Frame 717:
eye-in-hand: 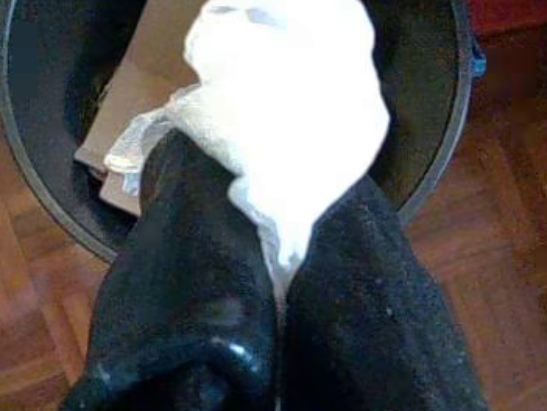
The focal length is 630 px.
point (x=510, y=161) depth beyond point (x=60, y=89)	23.4 centimeters.
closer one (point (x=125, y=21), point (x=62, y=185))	Point (x=62, y=185).
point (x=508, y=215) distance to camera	67.2 centimeters.
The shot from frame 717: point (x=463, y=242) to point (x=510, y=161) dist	9.8 centimeters.
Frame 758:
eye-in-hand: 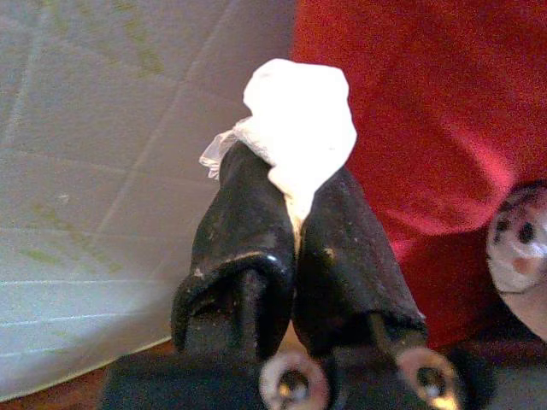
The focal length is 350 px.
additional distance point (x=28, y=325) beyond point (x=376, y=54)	33.3 centimeters.
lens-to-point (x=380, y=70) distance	12.5 centimeters.
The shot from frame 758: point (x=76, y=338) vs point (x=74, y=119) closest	Point (x=74, y=119).
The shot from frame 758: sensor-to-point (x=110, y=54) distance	22.9 centimeters.
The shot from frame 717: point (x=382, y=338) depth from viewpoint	5.6 centimeters.
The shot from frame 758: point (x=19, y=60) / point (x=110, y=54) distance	5.3 centimeters.
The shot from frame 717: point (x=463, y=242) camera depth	67.2 centimeters.
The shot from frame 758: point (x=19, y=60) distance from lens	21.4 centimeters.
